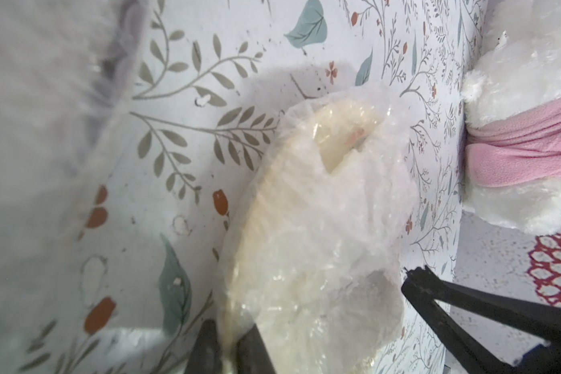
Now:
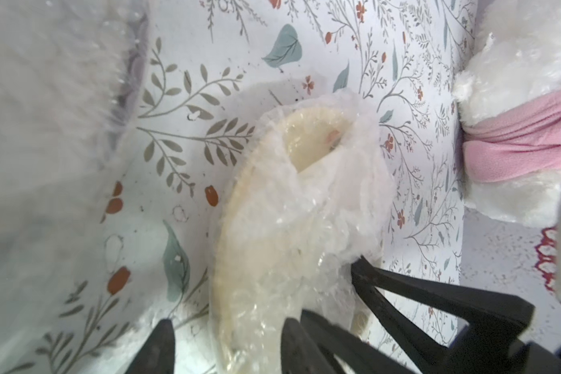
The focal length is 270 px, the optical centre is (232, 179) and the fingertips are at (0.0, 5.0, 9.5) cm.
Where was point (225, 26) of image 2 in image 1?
out of view
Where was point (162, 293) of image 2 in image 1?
[157, 327]
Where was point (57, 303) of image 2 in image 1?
[15, 353]
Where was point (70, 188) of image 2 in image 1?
[26, 206]
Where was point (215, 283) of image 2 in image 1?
[223, 312]
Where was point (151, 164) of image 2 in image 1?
[146, 162]
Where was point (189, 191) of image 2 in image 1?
[194, 197]
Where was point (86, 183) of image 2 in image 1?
[49, 198]
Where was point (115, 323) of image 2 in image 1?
[93, 371]
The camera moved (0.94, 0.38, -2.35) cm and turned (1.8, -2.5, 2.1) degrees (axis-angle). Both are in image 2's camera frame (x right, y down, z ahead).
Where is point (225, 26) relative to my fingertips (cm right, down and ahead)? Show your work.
Same point in image 1: out of view, so can't triangulate
Estimated depth ≈ 12.1 cm
Right of the camera ≈ -0.3 cm
Down from the camera ≈ -6.4 cm
Offset = (right, down, depth) - fingertips = (-0.3, -6.4, 12.1) - (0.0, 5.0, 9.5) = (-0.3, -11.4, 2.6) cm
Between the fingers? no
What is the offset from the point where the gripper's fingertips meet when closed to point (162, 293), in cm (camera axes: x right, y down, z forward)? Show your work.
Same point in image 1: (157, 327)
Lens distortion: small
Without the rotation = (157, 327) rotated by (-1.8, 2.5, -2.1) degrees = (174, 339)
Disparity in y = 339 - 293 = 46 px
Pixels from centre = 339 - 179 = 160 px
Depth = (focal length × move down - pixels from centre × move ahead) / disparity = (270 × 0.38 - 160 × (-2.35)) / 46 = (102.6 - (-376)) / 46 = 478.6 / 46 = 10.4 cm
Right of the camera ≈ -2.7 cm
Down from the camera ≈ 4.1 cm
Offset = (right, down, depth) - fingertips = (-2.7, 4.1, 10.4) - (0.0, 5.0, 9.5) = (-2.7, -0.9, 0.9) cm
Between the fingers? maybe
